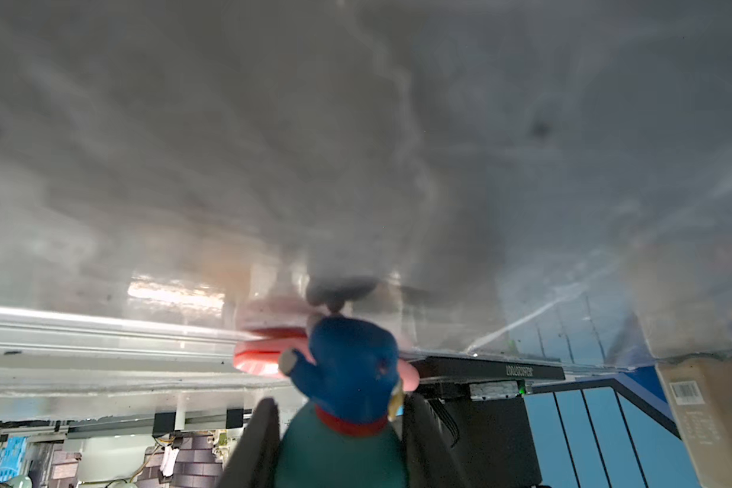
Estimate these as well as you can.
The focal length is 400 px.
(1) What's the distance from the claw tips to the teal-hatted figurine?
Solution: 15 millimeters
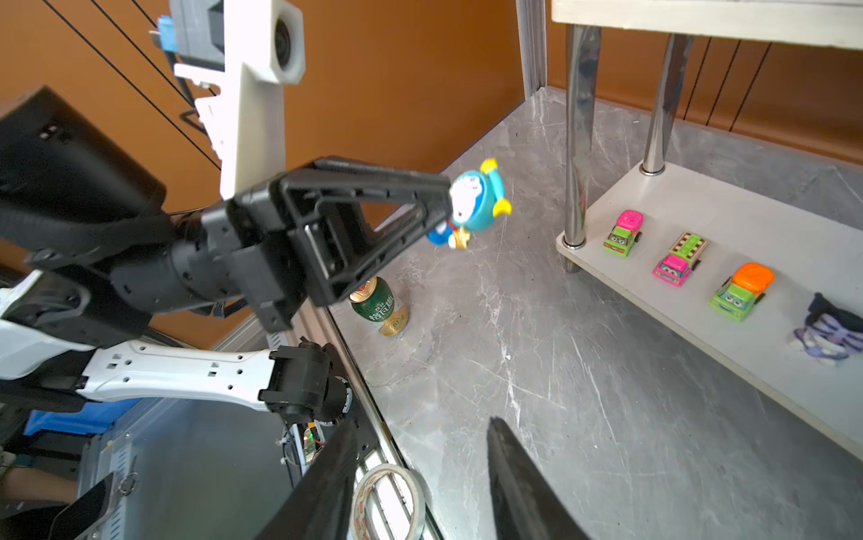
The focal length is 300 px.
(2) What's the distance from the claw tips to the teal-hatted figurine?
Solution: 100 millimeters
